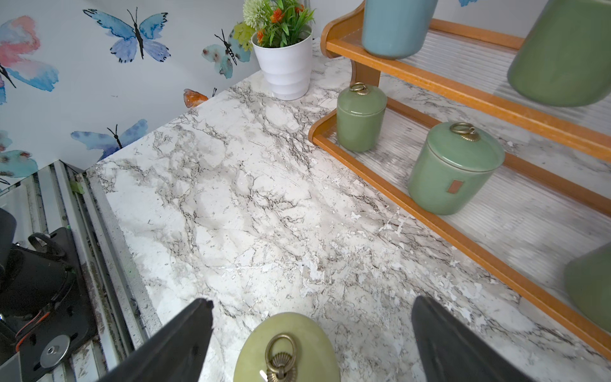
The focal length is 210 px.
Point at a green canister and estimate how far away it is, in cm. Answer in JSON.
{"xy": [454, 172], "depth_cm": 23.3}
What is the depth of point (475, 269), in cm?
26.4
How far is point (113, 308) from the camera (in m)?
0.293
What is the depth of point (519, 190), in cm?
31.5
